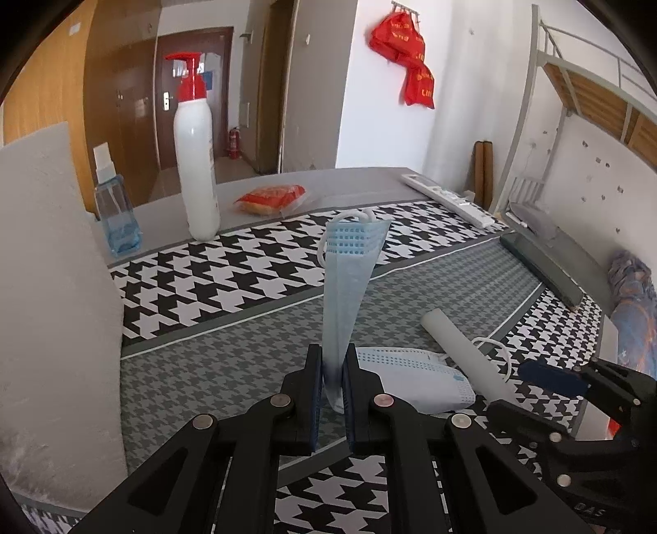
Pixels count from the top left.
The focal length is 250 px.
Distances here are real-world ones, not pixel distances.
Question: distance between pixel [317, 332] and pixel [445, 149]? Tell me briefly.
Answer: About 76.3 inches.

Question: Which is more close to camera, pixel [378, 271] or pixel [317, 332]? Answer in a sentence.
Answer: That's pixel [317, 332].

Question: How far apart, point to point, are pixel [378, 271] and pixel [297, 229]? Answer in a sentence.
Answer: I'd say 4.1 inches.

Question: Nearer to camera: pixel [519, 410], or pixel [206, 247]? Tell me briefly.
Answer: Looks like pixel [519, 410].

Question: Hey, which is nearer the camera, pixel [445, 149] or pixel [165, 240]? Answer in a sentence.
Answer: Pixel [165, 240] is the nearer one.

